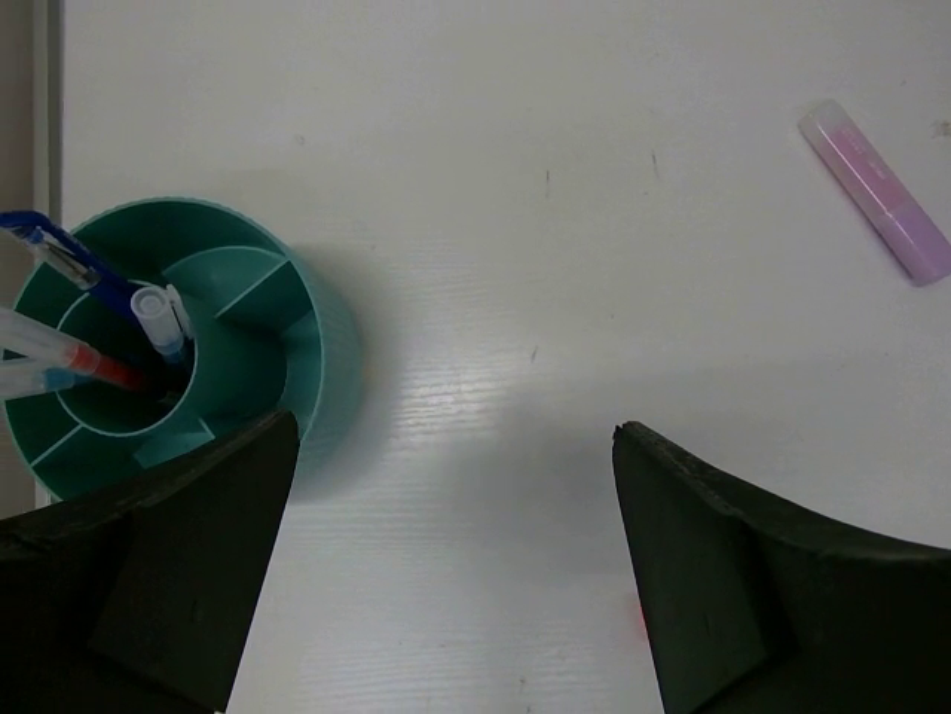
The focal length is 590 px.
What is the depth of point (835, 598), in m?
0.057
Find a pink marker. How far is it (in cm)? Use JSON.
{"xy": [902, 223], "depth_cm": 32.3}
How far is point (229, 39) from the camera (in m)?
0.368
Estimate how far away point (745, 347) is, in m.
0.333
